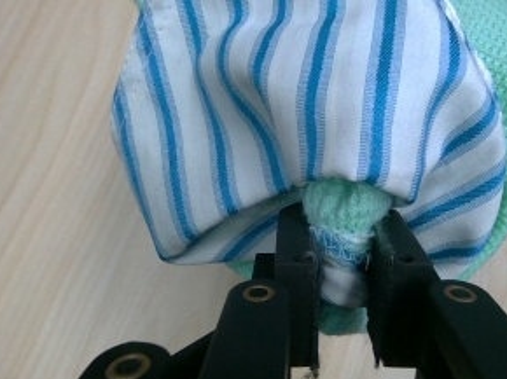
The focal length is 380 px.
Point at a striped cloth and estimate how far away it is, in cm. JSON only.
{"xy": [282, 93], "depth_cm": 7.9}
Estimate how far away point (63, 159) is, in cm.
23.0
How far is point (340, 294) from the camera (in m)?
0.093
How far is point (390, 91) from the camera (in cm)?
7.7
